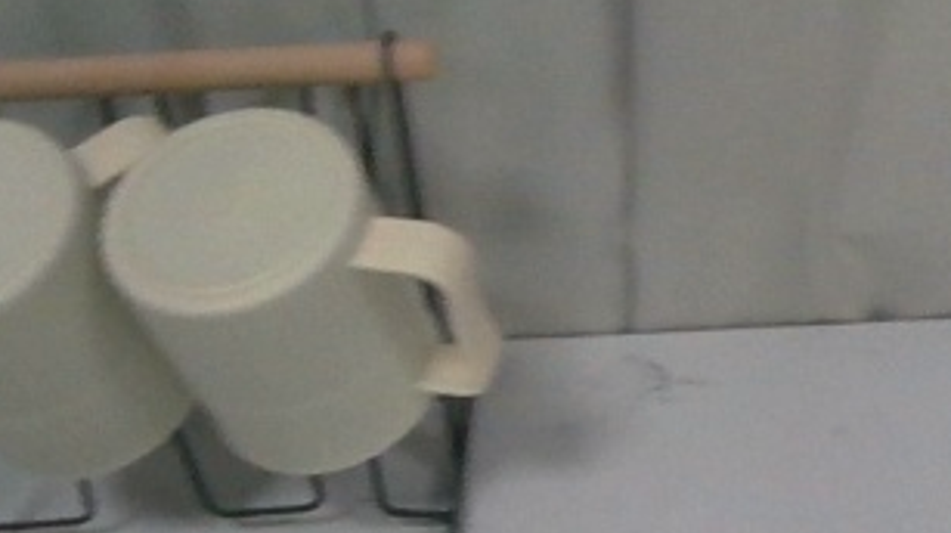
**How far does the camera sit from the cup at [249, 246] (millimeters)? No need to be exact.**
roughly 343 millimetres

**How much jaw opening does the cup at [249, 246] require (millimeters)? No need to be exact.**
roughly 75 millimetres

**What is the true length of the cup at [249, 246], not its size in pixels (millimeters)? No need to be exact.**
roughly 118 millimetres

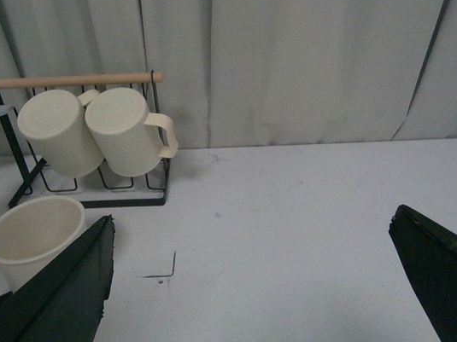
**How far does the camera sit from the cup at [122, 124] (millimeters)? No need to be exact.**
roughly 396 millimetres

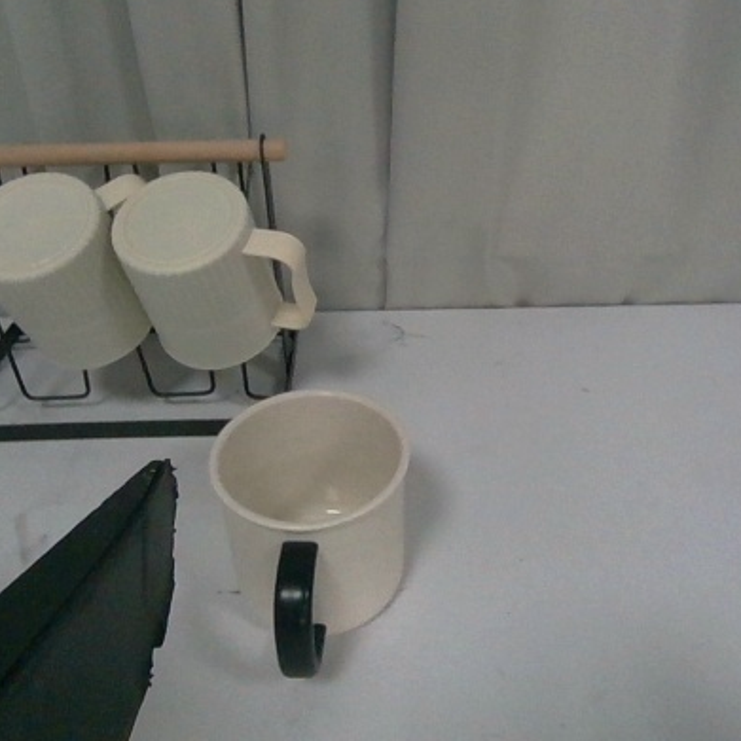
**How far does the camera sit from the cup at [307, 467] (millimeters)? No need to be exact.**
roughly 423 millimetres

